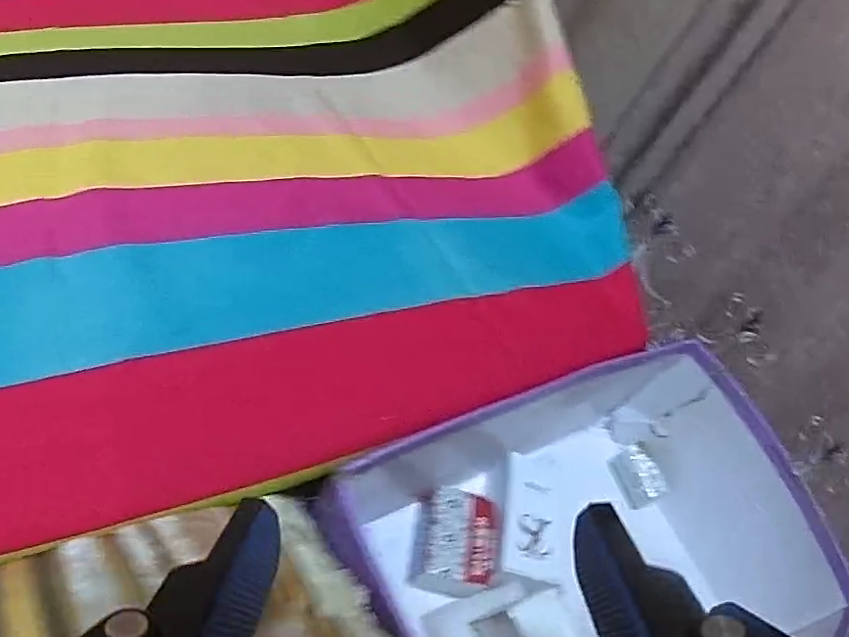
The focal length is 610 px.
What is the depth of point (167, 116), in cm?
32.3
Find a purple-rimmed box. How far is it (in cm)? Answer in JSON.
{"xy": [713, 525], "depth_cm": 42.0}
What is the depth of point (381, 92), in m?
0.440
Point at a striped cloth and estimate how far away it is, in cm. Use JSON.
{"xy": [125, 183], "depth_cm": 27.7}
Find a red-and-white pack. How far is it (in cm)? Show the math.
Position in the image: (459, 541)
Opposite edges: (417, 535), (501, 549)
Size in the image = √((501 − 417)² + (549 − 535)²) = 85 px
True size ≈ 4.9 cm
Distance = focal length × true size / size in the image = 610 × 4.9 / 85 = 35.2 cm
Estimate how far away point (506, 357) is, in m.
0.320
